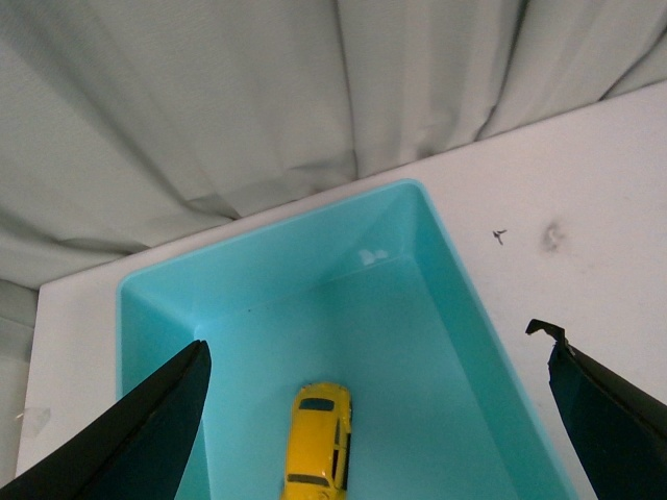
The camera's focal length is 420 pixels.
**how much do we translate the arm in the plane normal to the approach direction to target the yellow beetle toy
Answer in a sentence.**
Lining up the fingers on the yellow beetle toy means moving them 0.020 m left and 0.189 m down.

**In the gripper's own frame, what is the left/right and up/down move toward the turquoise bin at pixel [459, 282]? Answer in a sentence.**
Aligning the claw with the turquoise bin at pixel [459, 282] in the gripper frame takes 0.077 m right and 0.088 m down.

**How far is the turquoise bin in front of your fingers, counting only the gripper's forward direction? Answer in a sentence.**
Projected onto the approach axis, the distance from the fingertips to the turquoise bin comes to 0.159 m.

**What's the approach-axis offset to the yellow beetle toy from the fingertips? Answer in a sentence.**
The approach depth from the fingertips to the yellow beetle toy is about 0.108 m.

